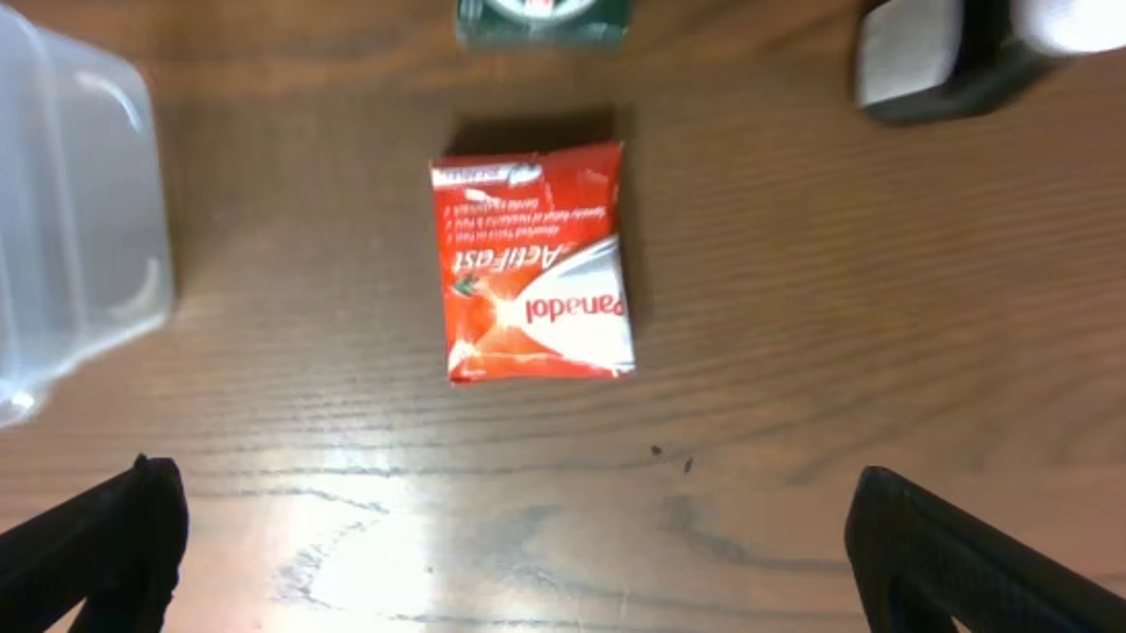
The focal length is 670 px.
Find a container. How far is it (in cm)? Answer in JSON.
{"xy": [11, 108], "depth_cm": 27.4}
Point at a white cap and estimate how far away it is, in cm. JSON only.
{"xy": [1096, 5], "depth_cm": 16.1}
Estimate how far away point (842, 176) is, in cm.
27.0
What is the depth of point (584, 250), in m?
0.240
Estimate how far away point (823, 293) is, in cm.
27.5
